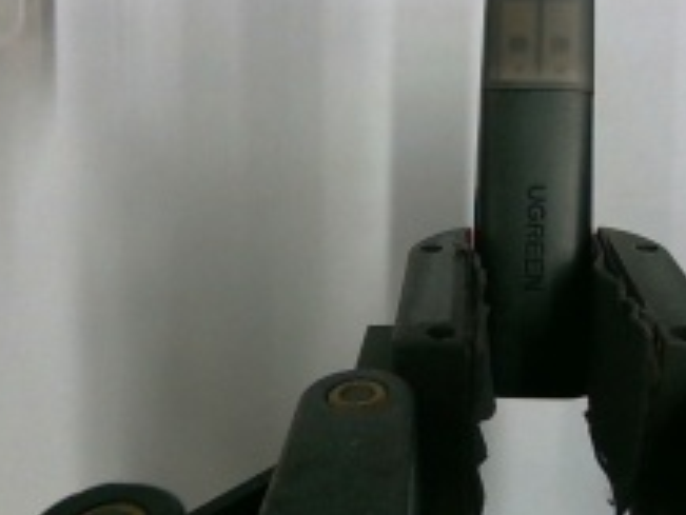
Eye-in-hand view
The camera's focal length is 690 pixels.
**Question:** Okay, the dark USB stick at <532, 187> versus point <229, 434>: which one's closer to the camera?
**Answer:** the dark USB stick at <532, 187>

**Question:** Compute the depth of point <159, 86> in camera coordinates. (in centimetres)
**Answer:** 17.3 centimetres

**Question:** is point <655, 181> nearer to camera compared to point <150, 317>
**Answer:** yes

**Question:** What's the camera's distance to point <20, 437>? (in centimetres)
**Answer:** 18.6 centimetres

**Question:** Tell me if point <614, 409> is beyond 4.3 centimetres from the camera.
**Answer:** yes

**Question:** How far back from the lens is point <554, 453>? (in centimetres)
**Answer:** 15.8 centimetres

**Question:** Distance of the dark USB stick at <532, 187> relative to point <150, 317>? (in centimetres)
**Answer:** 11.8 centimetres

